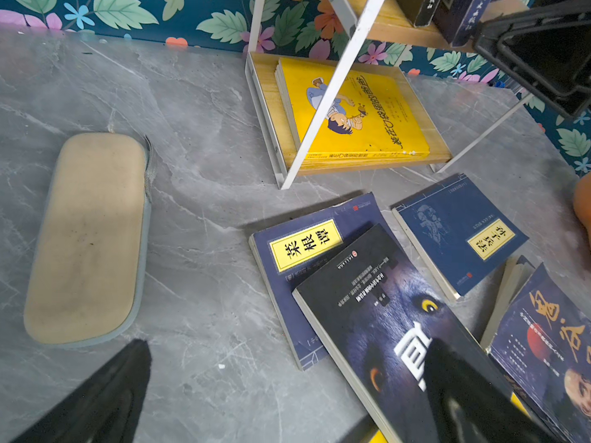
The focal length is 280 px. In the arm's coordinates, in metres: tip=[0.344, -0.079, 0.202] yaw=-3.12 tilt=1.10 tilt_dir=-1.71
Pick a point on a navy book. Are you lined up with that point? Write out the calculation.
Navy book: at (464, 238)
Where the gripper would land if it went straight down: (222, 387)
Offset right in the image ≈ 0.318 m
Offset up in the image ≈ 0.164 m
Image right, in the arm's axes = (cos(yaw), sin(yaw)) = (cos(-3.12), sin(-3.12)) = (-1.000, -0.022)
Image up, in the arm's axes = (-sin(yaw), cos(yaw)) = (0.022, -1.000)
Move = offset right * image right + offset up * image up = 0.318 * (-1.000, -0.022) + 0.164 * (0.022, -1.000) = (-0.314, -0.171) m
Goal = tip + move = (0.344, -0.079) + (-0.314, -0.171) = (0.030, -0.250) m
Distance to move = sqrt((-0.314)^2 + (-0.171)^2) = 0.358 m
Lined up (within 0.02 m)? 0.358 >= 0.02, so no
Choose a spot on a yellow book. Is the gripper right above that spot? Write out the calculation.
Yellow book: at (370, 125)
Where the gripper would land if it went straight down: (222, 387)
Offset right in the image ≈ 0.162 m
Offset up in the image ≈ 0.287 m
Image right, in the arm's axes = (cos(yaw), sin(yaw)) = (cos(-3.12), sin(-3.12)) = (-1.000, -0.022)
Image up, in the arm's axes = (-sin(yaw), cos(yaw)) = (0.022, -1.000)
Move = offset right * image right + offset up * image up = 0.162 * (-1.000, -0.022) + 0.287 * (0.022, -1.000) = (-0.156, -0.291) m
Goal = tip + move = (0.344, -0.079) + (-0.156, -0.291) = (0.188, -0.370) m
Distance to move = sqrt((-0.156)^2 + (-0.291)^2) = 0.330 m
Lined up (within 0.02 m)? 0.330 >= 0.02, so no
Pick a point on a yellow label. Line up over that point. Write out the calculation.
Yellow label: at (295, 249)
Where the gripper would land if it went straight down: (222, 387)
Offset right in the image ≈ 0.061 m
Offset up in the image ≈ 0.118 m
Image right, in the arm's axes = (cos(yaw), sin(yaw)) = (cos(-3.12), sin(-3.12)) = (-1.000, -0.022)
Image up, in the arm's axes = (-sin(yaw), cos(yaw)) = (0.022, -1.000)
Move = offset right * image right + offset up * image up = 0.061 * (-1.000, -0.022) + 0.118 * (0.022, -1.000) = (-0.058, -0.119) m
Goal = tip + move = (0.344, -0.079) + (-0.058, -0.119) = (0.286, -0.198) m
Distance to move = sqrt((-0.058)^2 + (-0.119)^2) = 0.132 m
Already lined up (within 0.02 m)? 0.132 >= 0.02, so no
